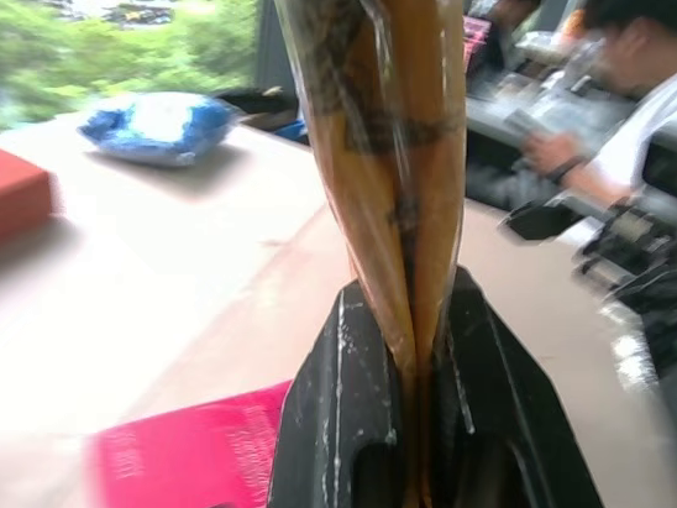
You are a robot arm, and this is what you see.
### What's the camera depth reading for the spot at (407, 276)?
2.5in

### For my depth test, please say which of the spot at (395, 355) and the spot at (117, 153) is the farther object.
the spot at (117, 153)

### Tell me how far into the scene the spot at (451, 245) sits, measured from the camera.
2.5in

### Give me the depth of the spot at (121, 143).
21.8in

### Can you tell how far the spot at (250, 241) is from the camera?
19.2in

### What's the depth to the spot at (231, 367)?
13.7in

